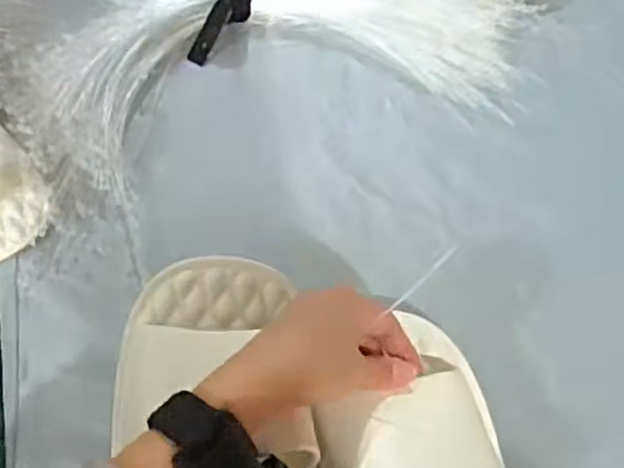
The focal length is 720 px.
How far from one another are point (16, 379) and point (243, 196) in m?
0.203

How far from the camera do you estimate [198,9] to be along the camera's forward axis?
0.591 meters

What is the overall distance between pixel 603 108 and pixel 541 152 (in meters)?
0.076

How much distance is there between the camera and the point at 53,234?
477mm

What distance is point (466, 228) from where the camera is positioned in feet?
1.769

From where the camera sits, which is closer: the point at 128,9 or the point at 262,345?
the point at 262,345

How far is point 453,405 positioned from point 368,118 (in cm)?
24.7

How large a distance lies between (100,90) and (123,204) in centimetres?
9.2

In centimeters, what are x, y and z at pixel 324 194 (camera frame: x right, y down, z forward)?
(0.7, -2.6, 53.3)

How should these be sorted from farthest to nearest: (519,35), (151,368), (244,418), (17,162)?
1. (519,35)
2. (17,162)
3. (151,368)
4. (244,418)

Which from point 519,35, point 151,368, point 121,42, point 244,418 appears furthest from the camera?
point 519,35

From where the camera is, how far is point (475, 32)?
2.030ft

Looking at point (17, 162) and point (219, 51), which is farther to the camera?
point (219, 51)

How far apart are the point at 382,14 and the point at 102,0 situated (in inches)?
8.93

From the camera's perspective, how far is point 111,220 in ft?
1.613

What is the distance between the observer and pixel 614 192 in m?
0.563

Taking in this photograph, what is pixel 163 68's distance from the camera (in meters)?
0.562

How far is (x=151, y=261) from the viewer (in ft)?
1.597

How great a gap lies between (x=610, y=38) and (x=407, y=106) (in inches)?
8.06

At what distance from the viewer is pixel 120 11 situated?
57.2 centimetres

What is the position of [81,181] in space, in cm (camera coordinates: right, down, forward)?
(-16.1, -3.6, 49.1)

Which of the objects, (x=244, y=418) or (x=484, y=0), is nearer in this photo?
(x=244, y=418)

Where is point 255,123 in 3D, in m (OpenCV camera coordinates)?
(-0.045, -0.082, 0.561)
